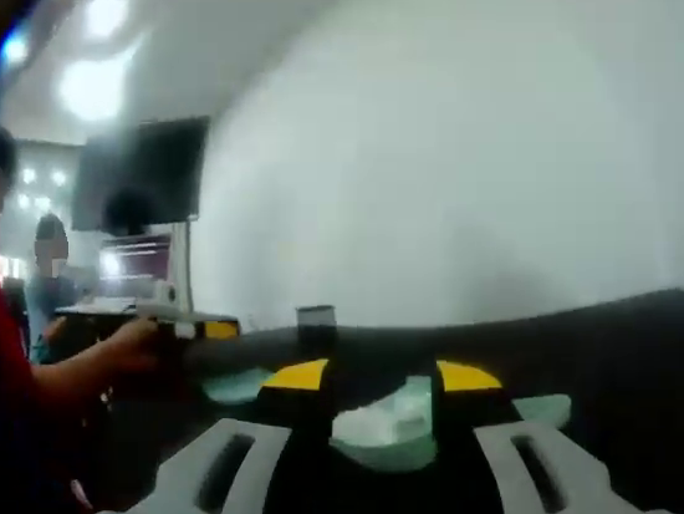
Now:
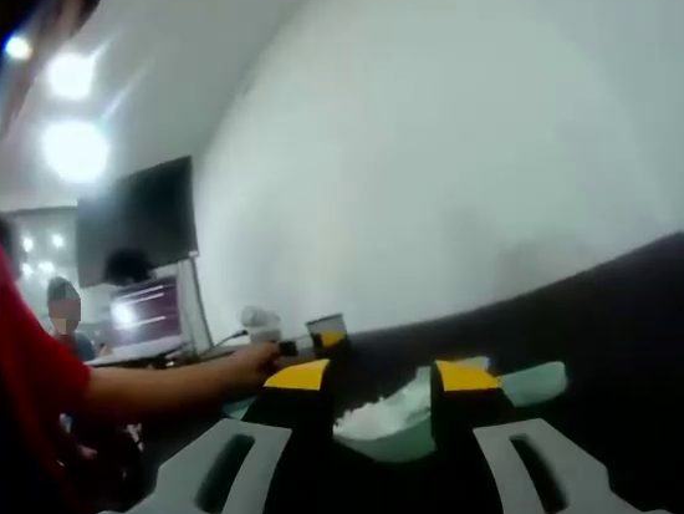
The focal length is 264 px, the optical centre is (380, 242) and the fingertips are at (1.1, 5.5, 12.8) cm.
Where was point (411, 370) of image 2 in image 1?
[401, 377]
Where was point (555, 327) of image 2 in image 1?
[552, 358]
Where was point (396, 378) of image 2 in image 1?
[385, 384]
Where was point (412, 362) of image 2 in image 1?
[402, 369]
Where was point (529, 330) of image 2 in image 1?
[525, 356]
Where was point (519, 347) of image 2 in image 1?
[515, 371]
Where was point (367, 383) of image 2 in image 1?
[353, 383]
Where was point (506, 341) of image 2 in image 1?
[502, 363]
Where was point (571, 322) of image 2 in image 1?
[568, 356]
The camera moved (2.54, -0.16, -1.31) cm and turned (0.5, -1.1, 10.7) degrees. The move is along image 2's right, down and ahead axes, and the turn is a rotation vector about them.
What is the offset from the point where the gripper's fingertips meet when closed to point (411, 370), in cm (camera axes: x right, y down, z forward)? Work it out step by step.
In image 1: (401, 377)
Lens distortion: too large to triangulate
Depth by eye: about 32.9 cm
Right of the camera: about 4.2 cm
Down from the camera: about 17.4 cm
From the fingertips = (right, down, depth) - fingertips = (4.2, 17.4, 32.9) - (1.1, 5.5, 12.8) = (3.1, 11.9, 20.1) cm
Would the fingertips close on that exact spot? no
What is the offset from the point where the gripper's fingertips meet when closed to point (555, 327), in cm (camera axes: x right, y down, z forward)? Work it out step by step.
In image 1: (552, 358)
Lens distortion: too large to triangulate
Depth by eye: about 25.9 cm
Right of the camera: about 21.4 cm
Down from the camera: about 10.4 cm
From the fingertips = (right, down, depth) - fingertips = (21.4, 10.4, 25.9) - (1.1, 5.5, 12.8) = (20.3, 4.9, 13.1) cm
Would the fingertips close on that exact spot? no
